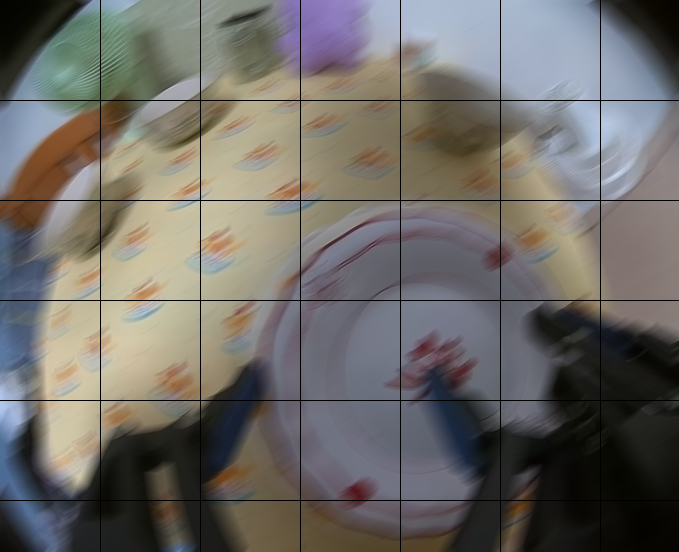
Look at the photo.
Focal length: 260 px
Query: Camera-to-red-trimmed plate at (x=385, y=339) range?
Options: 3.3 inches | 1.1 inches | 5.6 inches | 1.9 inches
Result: 5.6 inches
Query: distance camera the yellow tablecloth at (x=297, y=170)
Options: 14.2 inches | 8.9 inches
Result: 8.9 inches
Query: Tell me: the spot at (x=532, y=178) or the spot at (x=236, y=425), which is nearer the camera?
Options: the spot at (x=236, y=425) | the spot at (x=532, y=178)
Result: the spot at (x=236, y=425)
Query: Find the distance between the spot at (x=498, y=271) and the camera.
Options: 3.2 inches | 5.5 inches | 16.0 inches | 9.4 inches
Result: 5.5 inches
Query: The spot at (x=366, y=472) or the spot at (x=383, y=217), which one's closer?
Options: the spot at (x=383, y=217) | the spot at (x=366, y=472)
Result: the spot at (x=366, y=472)
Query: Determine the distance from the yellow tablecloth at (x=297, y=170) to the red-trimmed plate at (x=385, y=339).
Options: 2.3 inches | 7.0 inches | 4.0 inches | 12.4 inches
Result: 7.0 inches
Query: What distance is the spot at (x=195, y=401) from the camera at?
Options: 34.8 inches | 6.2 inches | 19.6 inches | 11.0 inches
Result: 6.2 inches
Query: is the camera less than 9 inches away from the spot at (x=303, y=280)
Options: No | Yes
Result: Yes
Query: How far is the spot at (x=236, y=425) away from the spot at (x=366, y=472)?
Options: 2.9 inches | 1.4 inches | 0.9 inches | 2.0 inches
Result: 2.9 inches
